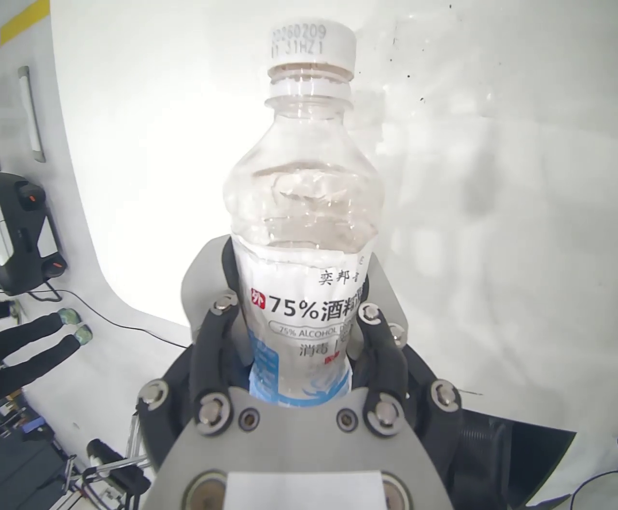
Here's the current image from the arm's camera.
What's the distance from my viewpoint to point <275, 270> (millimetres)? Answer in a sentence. Seen from the camera, point <275, 270> lies at a depth of 83 millimetres.
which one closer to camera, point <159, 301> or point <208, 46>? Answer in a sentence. Out of point <159, 301> and point <208, 46>, closest to the camera is point <208, 46>.
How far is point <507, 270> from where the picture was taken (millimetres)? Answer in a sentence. In this image, the depth of point <507, 270> is roughly 123 millimetres.
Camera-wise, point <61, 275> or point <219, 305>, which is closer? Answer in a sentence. Comparing point <61, 275> with point <219, 305>, the nearer to the camera is point <219, 305>.
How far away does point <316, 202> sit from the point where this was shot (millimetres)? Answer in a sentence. The distance between the lens and point <316, 202> is 78 millimetres.
